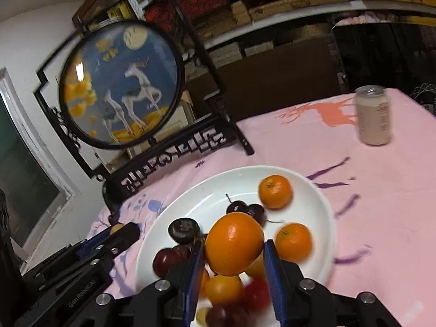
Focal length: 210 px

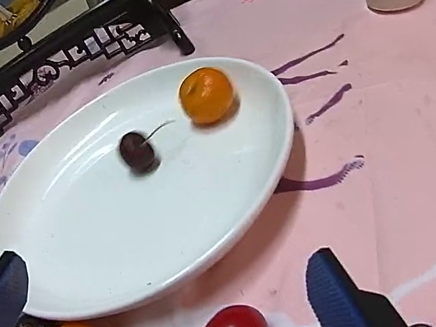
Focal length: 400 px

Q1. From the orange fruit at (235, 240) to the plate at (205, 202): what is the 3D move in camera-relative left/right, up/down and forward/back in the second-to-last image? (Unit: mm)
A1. 48 millimeters to the left, 12 millimeters up, 211 millimeters forward

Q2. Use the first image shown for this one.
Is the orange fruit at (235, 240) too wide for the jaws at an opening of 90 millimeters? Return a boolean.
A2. false

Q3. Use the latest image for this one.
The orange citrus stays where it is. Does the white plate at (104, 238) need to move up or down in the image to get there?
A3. up

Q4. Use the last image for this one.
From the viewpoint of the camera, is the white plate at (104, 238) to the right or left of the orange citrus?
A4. left

